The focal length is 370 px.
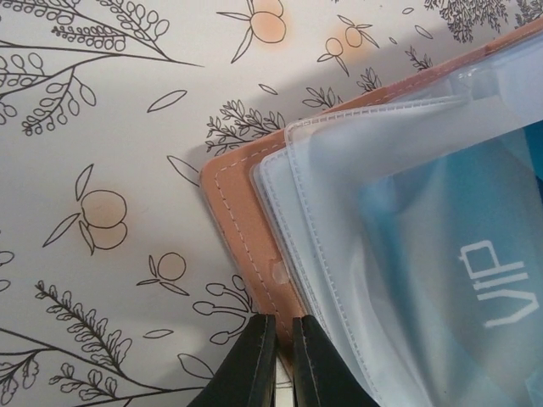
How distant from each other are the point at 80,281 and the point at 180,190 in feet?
0.098

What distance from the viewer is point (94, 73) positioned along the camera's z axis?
8.3cm

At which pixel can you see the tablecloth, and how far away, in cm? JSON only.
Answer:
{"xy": [44, 127], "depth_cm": 7.9}

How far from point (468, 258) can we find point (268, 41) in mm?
78

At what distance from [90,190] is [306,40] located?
73 mm

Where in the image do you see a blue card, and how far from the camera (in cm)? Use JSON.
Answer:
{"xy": [528, 254], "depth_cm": 8.3}

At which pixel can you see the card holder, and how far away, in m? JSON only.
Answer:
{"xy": [235, 203], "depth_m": 0.093}

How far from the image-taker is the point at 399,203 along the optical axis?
0.310 ft

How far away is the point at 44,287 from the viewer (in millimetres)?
78

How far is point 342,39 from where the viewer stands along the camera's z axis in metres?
0.114

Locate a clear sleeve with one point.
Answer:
(391, 170)

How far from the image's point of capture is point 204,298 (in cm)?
9.2

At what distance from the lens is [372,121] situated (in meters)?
0.097

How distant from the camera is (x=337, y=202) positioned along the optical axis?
0.096 meters

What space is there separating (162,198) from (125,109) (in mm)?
22

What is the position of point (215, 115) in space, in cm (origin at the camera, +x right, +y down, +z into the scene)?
(-1.5, -2.3, 9.5)

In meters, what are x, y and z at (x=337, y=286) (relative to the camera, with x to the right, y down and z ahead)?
(0.018, 0.022, 0.097)

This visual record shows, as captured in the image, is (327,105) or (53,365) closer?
(53,365)

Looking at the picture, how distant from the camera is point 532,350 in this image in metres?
0.087
